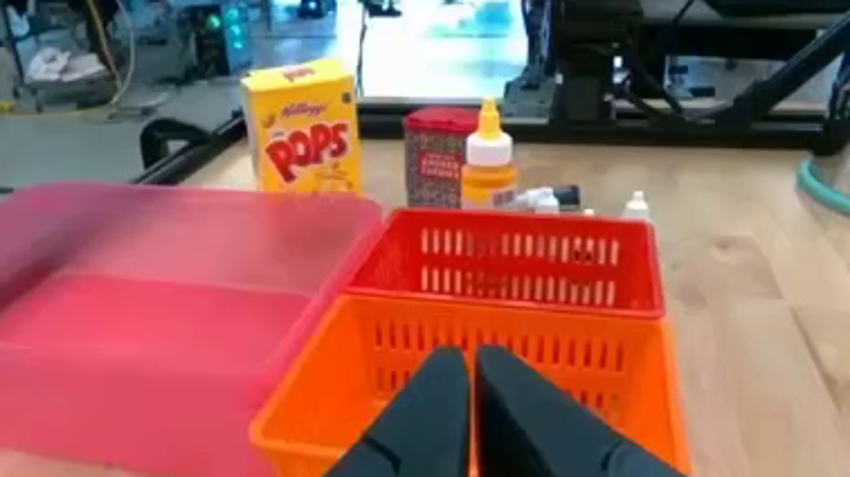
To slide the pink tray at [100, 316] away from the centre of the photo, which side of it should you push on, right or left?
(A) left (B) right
(B) right
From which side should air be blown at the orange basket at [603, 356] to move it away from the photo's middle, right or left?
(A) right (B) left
(B) left
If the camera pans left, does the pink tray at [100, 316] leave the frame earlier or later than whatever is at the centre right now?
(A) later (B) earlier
(A) later
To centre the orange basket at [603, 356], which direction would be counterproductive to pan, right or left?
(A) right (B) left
(B) left
